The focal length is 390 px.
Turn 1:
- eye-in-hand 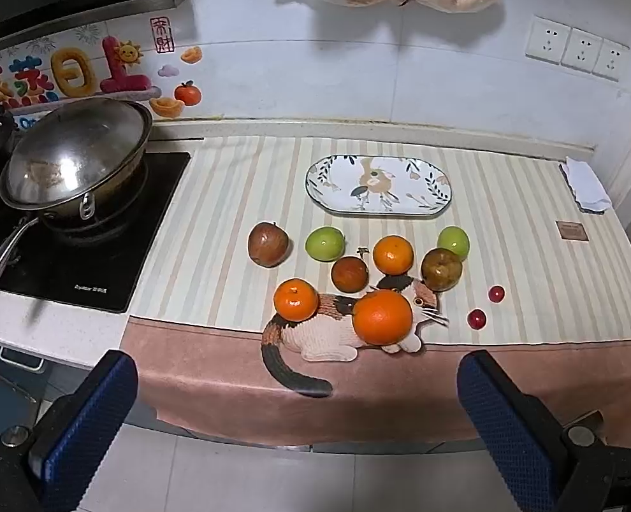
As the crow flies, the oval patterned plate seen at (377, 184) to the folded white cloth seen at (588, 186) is 20 inches.
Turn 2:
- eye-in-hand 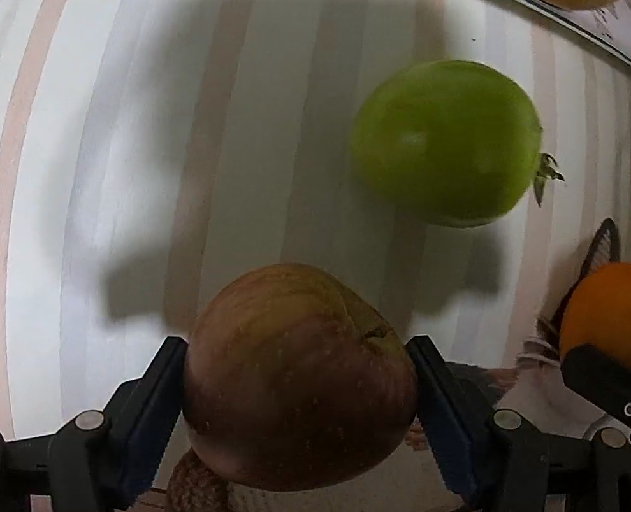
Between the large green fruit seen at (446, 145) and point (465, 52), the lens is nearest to the large green fruit seen at (446, 145).
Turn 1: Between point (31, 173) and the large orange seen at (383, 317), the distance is 24 inches.
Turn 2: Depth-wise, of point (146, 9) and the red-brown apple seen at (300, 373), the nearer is the red-brown apple seen at (300, 373).
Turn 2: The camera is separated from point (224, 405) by 3 inches.
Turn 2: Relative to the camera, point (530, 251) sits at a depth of 6 inches.
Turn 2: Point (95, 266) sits 5 inches from the camera.
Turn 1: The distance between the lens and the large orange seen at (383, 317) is 20 inches.
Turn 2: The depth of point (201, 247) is 5 inches.
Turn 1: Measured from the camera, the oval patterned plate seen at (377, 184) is 29 inches away.
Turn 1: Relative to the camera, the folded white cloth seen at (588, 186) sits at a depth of 29 inches.
